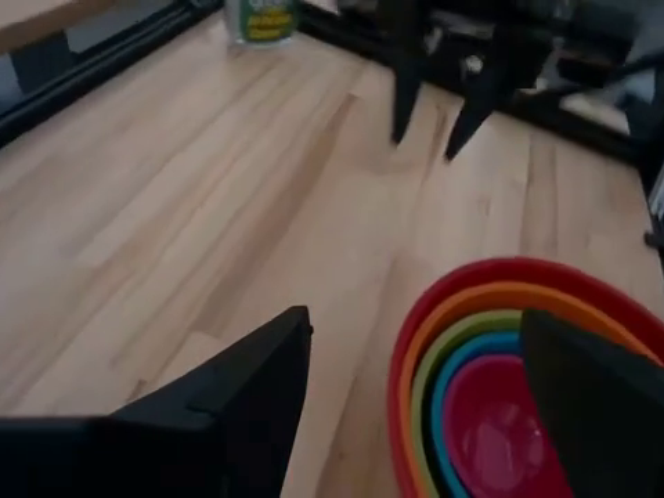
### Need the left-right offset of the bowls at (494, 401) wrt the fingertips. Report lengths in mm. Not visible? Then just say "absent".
Roughly 75 millimetres to the right.

